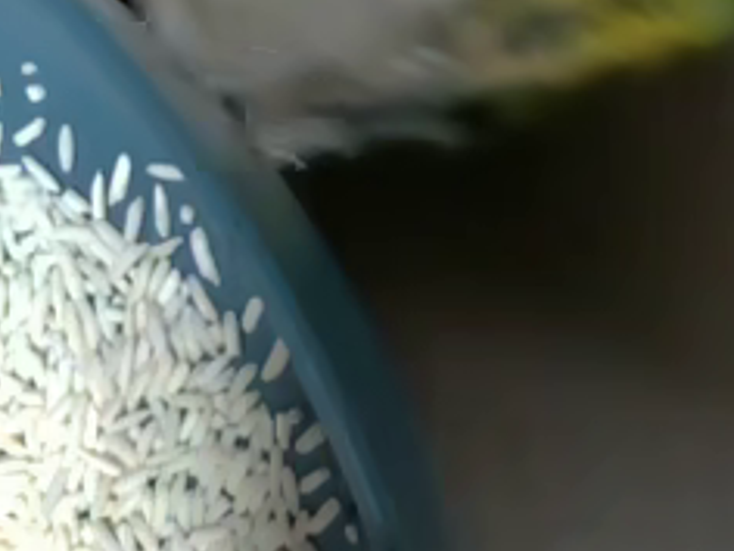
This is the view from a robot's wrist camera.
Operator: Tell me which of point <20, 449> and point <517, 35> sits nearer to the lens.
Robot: point <20, 449>
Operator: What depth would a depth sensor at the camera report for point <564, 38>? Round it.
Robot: 0.25 metres
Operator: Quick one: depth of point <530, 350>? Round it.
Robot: 0.25 metres
